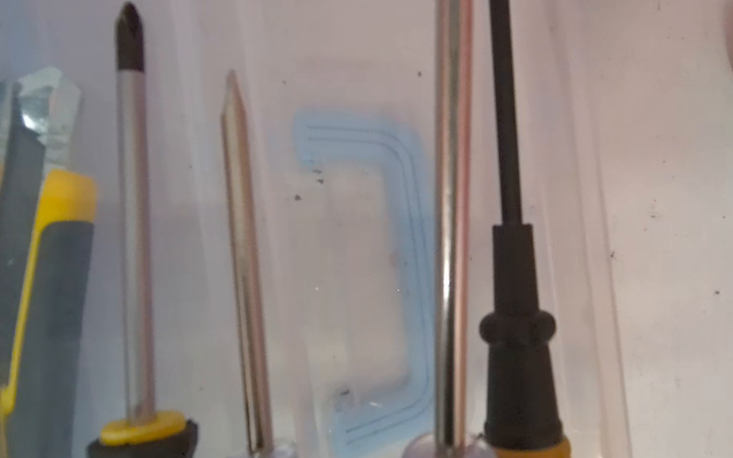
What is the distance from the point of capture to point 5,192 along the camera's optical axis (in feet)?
0.459

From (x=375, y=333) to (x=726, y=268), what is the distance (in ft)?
0.551

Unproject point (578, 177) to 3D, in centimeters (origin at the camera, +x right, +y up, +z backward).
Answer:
(9.6, 2.2, -22.9)

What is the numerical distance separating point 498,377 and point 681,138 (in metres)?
0.183

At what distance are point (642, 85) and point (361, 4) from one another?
130 millimetres

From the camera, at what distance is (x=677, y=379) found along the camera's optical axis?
23.0 centimetres

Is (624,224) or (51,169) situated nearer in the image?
(51,169)

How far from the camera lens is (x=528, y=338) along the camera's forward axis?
107 millimetres

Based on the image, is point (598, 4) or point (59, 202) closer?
point (59, 202)

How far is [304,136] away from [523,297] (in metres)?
0.139

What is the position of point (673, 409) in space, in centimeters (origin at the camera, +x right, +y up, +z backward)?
(14.4, -8.0, -23.0)

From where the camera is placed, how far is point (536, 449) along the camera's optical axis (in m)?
0.103

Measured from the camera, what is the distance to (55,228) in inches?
5.47

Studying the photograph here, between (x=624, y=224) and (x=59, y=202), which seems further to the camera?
(x=624, y=224)

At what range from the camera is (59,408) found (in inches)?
5.62

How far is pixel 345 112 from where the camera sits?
0.227 metres

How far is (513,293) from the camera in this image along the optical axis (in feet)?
0.363
